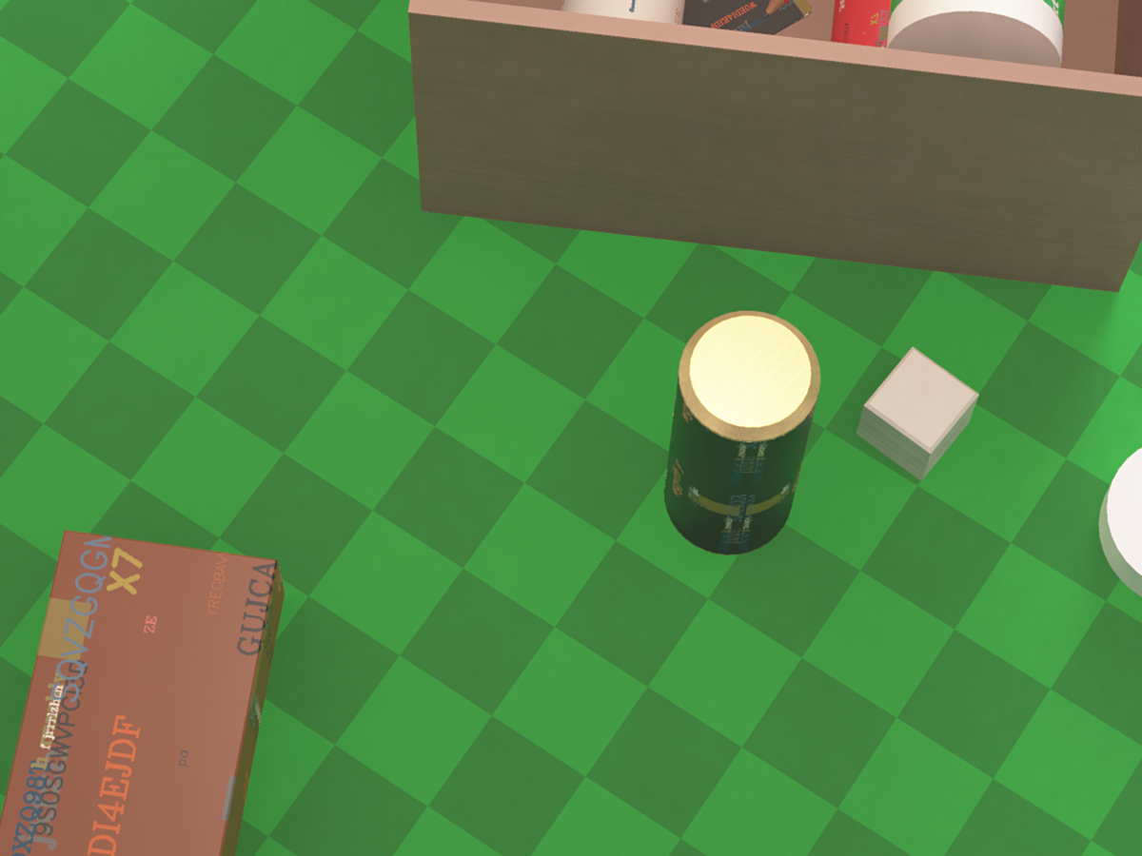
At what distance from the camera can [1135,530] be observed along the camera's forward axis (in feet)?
4.044

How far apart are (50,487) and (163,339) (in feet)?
0.262

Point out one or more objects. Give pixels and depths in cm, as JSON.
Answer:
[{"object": "block", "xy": [916, 414], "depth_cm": 123.4}]

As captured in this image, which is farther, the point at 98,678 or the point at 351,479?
the point at 351,479

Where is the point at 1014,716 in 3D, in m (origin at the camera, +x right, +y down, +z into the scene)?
(0.178, 0.116, 1.222)

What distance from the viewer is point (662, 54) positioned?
3.779 feet

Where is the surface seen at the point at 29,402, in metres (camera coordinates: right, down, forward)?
(-0.226, -0.011, 1.267)

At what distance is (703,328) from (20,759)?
1.018 ft

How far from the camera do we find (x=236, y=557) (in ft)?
3.932

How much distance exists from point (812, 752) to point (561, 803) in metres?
0.102

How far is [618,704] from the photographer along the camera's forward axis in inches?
48.08

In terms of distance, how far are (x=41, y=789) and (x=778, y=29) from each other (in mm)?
464

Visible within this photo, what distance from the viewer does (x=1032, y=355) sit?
1.282m

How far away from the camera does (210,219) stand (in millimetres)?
1300

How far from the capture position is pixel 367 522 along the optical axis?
4.098 feet

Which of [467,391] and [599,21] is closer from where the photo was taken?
[599,21]

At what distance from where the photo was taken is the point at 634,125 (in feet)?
3.960
